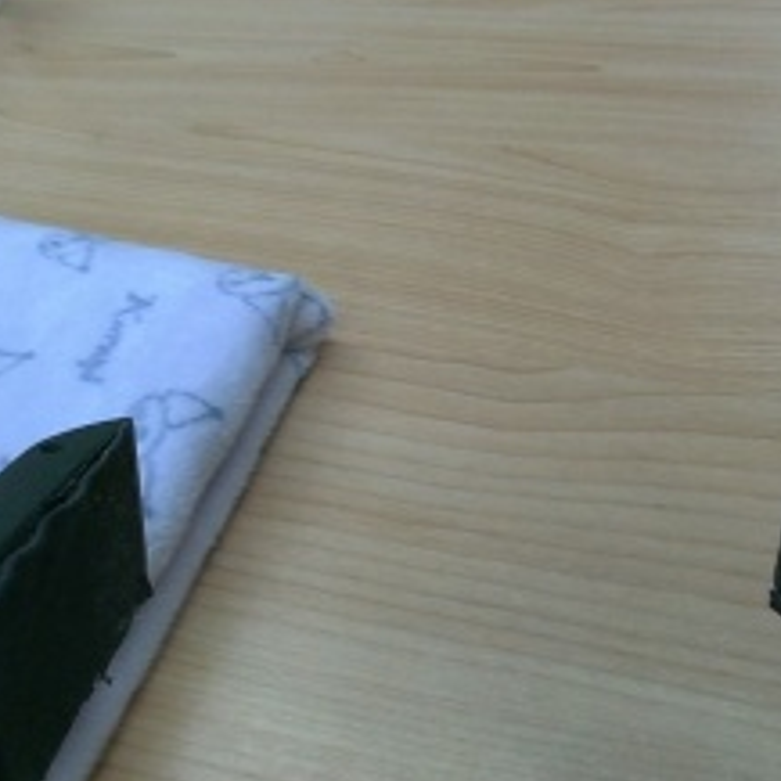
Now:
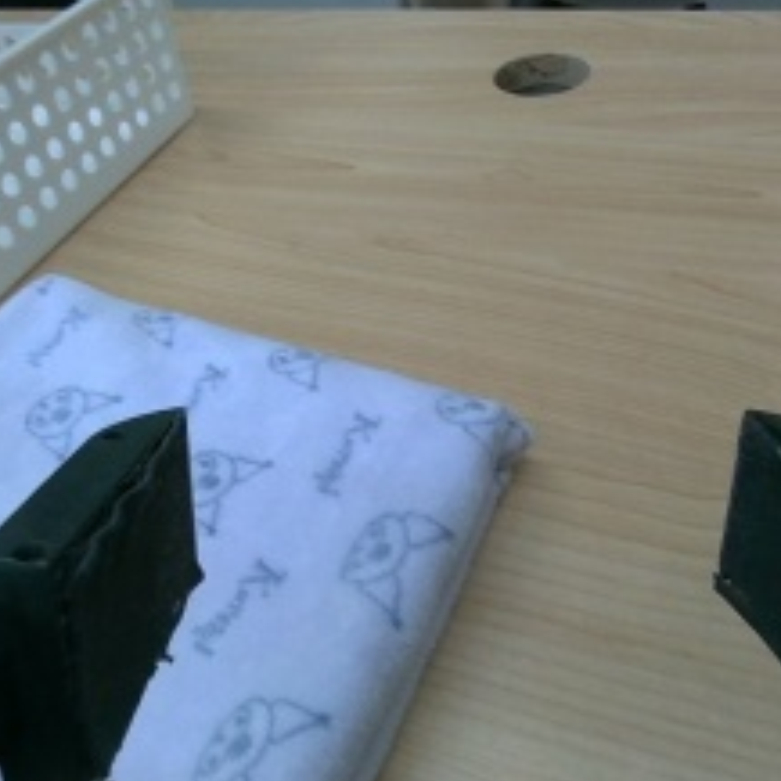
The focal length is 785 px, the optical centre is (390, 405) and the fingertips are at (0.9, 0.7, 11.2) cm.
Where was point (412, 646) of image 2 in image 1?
[168, 537]
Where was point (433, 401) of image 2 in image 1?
[216, 275]
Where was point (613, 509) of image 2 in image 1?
[423, 388]
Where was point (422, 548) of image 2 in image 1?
[182, 428]
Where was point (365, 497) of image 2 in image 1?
[130, 381]
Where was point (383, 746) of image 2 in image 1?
[143, 654]
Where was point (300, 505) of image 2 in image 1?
[59, 396]
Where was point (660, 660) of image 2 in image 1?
[462, 541]
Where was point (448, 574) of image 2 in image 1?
[219, 459]
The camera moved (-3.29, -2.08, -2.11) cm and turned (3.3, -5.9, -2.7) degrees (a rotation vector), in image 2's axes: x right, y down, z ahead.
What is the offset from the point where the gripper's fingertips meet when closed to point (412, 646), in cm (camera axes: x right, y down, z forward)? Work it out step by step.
In image 1: (168, 537)
Lens distortion: small
With the camera's turn undone = (168, 537) rotated by (-3.3, 5.9, 2.7) degrees = (244, 572)
Disparity in x = 244 - 412 = -168 px
Pixels from centre = 244 - 390 = -146 px
Depth = (focal length * move right - pixels from centre * move ahead) / disparity = (785 * (-3.29) - (-146) * (-2.11)) / (-168) = (-2582.65 - 308.06) / (-168) = -2890.71 / (-168) = 17.2 cm
Right of the camera = (x - centre x) * depth / focal length = (412 - 390) * 17.2 / 785 = 0.5 cm
Down from the camera = (y - centre y) * depth / focal length = (646 - 405) * 17.2 / 785 = 5.3 cm
From the fingertips = (right, down, depth) - fingertips = (0.5, 5.3, 17.2) - (0.9, 0.7, 11.2) = (-0.4, 4.6, 6.0) cm
Is that point where the fingertips would close? no
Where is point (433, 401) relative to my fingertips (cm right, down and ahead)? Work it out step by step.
In image 1: (216, 275)
Lens distortion: small
With the camera's turn undone = (216, 275) rotated by (-3.3, 5.9, 2.7) degrees = (305, 317)
Disparity in x = 305 - 433 = -128 px
Pixels from centre = 305 - 390 = -85 px
Depth = (focal length * move right - pixels from centre * move ahead) / disparity = (785 * (-3.29) - (-85) * (-2.11)) / (-128) = (-2582.65 - 179.35) / (-128) = -2762 / (-128) = 21.6 cm
Right of the camera = (x - centre x) * depth / focal length = (433 - 390) * 21.6 / 785 = 1.2 cm
Down from the camera = (y - centre y) * depth / focal length = (401 - 405) * 21.6 / 785 = -0.1 cm
From the fingertips = (right, down, depth) - fingertips = (1.2, -0.1, 21.6) - (0.9, 0.7, 11.2) = (0.3, -0.8, 10.4) cm
Is that point where the fingertips would close? no
